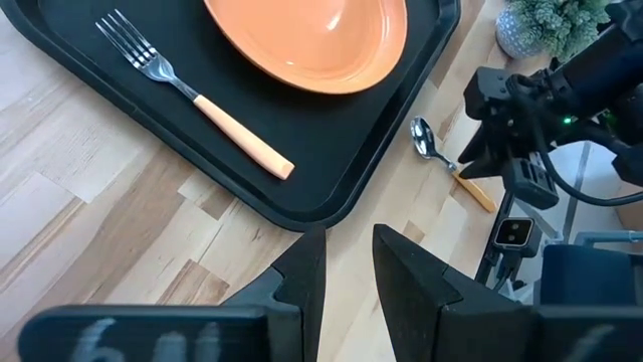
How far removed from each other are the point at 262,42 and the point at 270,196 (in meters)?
0.162

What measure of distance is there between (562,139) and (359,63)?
0.230m

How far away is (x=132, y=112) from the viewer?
0.853ft

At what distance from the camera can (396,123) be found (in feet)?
1.274

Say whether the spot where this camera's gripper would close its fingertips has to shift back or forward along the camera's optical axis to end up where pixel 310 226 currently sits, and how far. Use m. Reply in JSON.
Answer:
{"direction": "forward", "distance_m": 0.207}

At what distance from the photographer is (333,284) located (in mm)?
340

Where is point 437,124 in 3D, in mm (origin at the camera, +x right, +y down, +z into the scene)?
(156, -83, 447)

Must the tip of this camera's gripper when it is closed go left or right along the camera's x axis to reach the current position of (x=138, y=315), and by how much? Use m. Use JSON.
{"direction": "left", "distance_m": 0.030}

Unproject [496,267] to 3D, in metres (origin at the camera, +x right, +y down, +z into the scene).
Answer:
(0.239, 0.115, 0.446)

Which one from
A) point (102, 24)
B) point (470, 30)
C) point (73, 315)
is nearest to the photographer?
point (73, 315)

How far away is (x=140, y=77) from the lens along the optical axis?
285mm

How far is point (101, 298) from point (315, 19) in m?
0.347

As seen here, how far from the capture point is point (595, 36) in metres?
0.457

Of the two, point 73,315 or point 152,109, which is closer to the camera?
point 73,315

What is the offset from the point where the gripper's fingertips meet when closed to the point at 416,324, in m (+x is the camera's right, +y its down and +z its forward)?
(0.010, 0.011, -0.039)

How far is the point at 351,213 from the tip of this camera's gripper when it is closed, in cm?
25.5

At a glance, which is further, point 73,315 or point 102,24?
point 102,24

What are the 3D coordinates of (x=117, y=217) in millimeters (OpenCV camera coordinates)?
(-169, 27, 264)

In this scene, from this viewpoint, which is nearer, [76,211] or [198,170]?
[76,211]

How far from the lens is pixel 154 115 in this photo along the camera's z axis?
0.927 ft

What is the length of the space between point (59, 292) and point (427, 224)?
0.371m

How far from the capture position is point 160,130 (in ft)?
0.876

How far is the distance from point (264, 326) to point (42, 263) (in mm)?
290

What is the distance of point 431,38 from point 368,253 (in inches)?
12.62

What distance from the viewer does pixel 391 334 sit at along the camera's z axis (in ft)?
0.283

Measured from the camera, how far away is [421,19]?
465mm

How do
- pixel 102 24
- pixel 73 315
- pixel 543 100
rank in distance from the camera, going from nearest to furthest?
pixel 73 315, pixel 102 24, pixel 543 100
